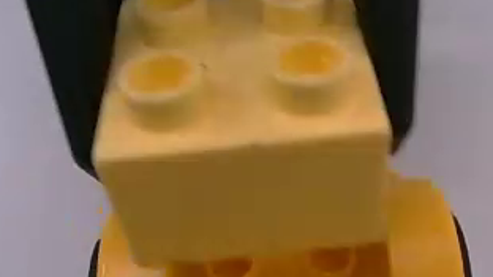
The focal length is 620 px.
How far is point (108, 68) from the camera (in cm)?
7.6
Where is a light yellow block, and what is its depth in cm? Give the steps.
Location: (244, 135)
Endpoints: (97, 130), (380, 103)
Span in the image = sqrt((380 - 97)^2 + (130 - 103)^2) = 284 px
Real span: about 3.2 cm
Depth = focal length * real span / span in the image = 620 * 3.2 / 284 = 7.0 cm
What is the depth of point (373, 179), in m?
0.074
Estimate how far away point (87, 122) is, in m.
0.077
